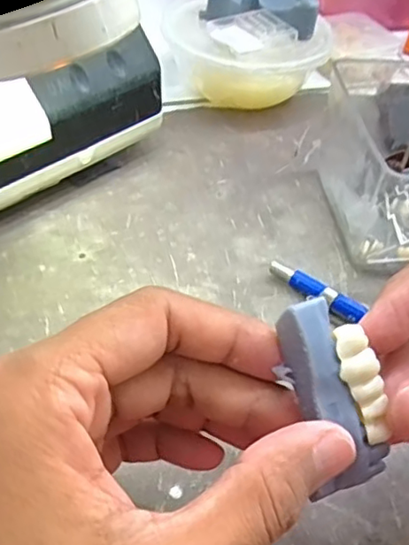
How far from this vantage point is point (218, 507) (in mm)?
133

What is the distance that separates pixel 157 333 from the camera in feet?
0.495

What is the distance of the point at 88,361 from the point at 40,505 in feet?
0.108

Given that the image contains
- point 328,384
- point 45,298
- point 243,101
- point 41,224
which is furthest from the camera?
point 243,101

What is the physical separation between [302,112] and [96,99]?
151 mm

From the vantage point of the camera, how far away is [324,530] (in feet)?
0.684

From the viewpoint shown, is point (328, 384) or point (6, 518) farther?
point (328, 384)

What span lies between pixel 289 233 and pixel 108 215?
0.092 m

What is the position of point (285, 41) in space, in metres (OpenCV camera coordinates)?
(0.047, -0.135, 0.365)

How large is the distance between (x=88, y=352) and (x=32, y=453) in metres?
0.026

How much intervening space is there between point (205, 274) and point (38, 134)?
0.098 meters

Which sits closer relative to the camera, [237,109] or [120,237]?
[120,237]

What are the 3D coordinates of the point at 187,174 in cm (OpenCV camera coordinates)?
(-1.0, -5.3, 33.7)

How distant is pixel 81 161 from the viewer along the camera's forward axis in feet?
0.978

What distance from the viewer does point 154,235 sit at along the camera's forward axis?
11.82 inches

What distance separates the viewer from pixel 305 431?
5.80 inches

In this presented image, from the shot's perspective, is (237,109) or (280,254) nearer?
(280,254)

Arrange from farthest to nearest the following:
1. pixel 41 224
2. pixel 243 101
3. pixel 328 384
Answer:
pixel 243 101 > pixel 41 224 > pixel 328 384

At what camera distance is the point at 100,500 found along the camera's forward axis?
12.9cm

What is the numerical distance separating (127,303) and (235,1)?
0.279m

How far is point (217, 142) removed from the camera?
0.360 meters

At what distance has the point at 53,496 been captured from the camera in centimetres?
12.3

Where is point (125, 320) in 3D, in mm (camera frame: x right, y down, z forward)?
(-19, 12, 148)
